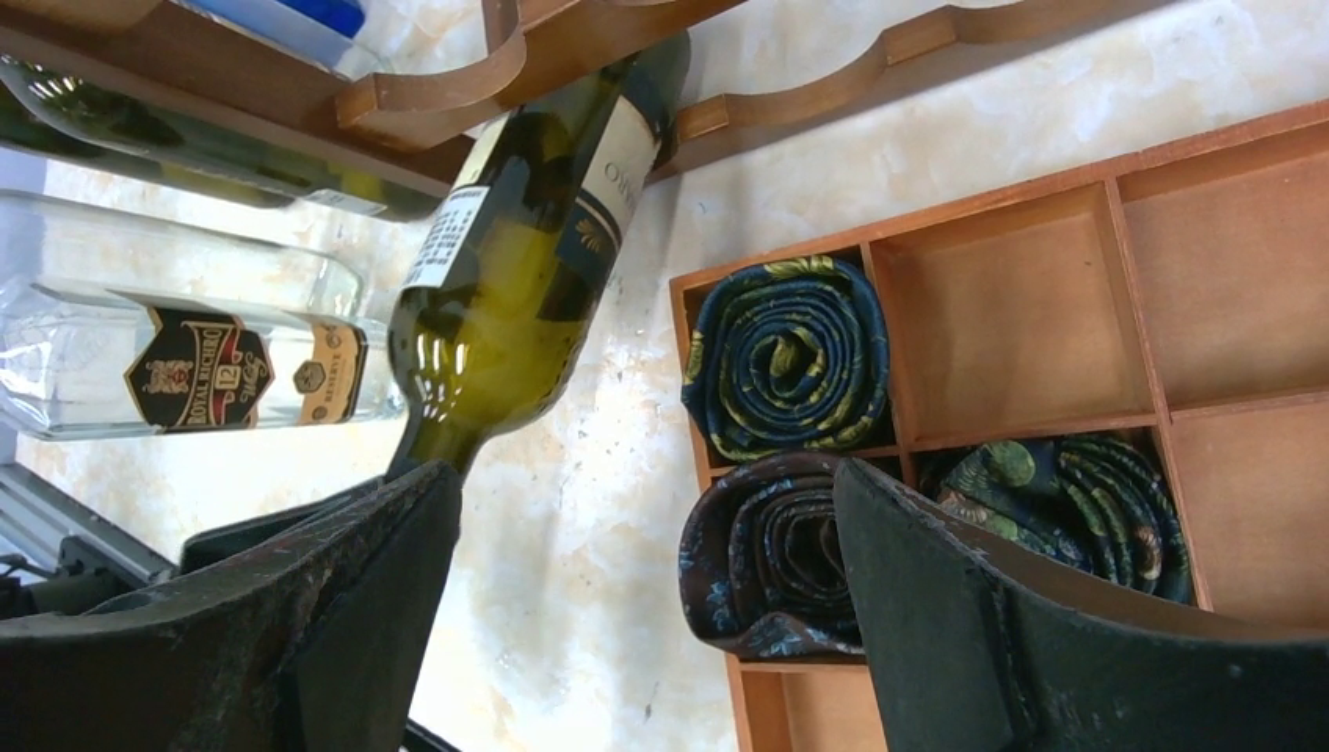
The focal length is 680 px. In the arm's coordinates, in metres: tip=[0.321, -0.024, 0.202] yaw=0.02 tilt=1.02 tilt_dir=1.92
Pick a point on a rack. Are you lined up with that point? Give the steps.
Rack: at (1105, 301)
Where the gripper would land if it went straight down: (789, 455)
Error right in the image ≈ 0.106 m
Error up in the image ≈ 0.060 m
Image right, in the arm's axes = (cos(yaw), sin(yaw)) = (cos(0.02), sin(0.02)) = (1.000, 0.020)
Image up, in the arm's axes = (-sin(yaw), cos(yaw)) = (-0.020, 1.000)
Move = error right × image right + error up × image up = 0.106 × (1.000, 0.020) + 0.060 × (-0.020, 1.000) = (0.105, 0.062) m
Target = tip + move = (0.321, -0.024) + (0.105, 0.062) = (0.426, 0.038) m
Distance to move = √(0.105² + 0.062²) = 0.122 m
Lined up (within 0.02 m)? 0.122 ≥ 0.02, so no
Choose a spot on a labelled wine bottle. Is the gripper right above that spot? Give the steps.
Labelled wine bottle: at (126, 361)
Where the gripper would land if it went straight down: (789, 455)
Error right in the image ≈ -0.285 m
Error up in the image ≈ 0.040 m
Image right, in the arm's axes = (cos(yaw), sin(yaw)) = (cos(0.02), sin(0.02)) = (1.000, 0.020)
Image up, in the arm's axes = (-sin(yaw), cos(yaw)) = (-0.020, 1.000)
Move = error right × image right + error up × image up = -0.285 × (1.000, 0.020) + 0.040 × (-0.020, 1.000) = (-0.286, 0.034) m
Target = tip + move = (0.321, -0.024) + (-0.286, 0.034) = (0.035, 0.010) m
Distance to move = √((-0.286)² + 0.034²) = 0.288 m
Lined up (within 0.02 m)? 0.288 ≥ 0.02, so no
